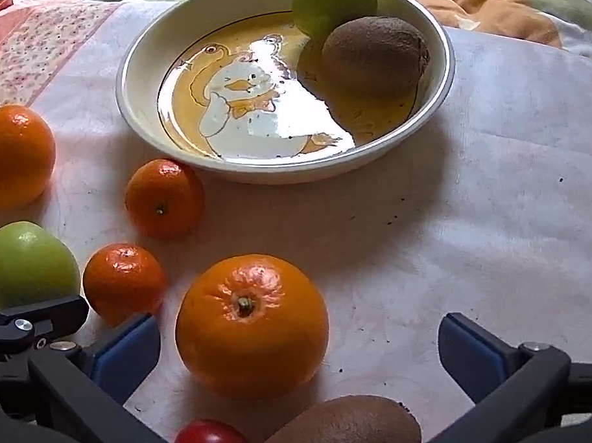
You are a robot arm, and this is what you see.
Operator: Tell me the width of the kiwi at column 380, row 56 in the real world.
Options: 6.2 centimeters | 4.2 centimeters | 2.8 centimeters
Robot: 6.2 centimeters
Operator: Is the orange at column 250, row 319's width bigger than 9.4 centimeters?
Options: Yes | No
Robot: No
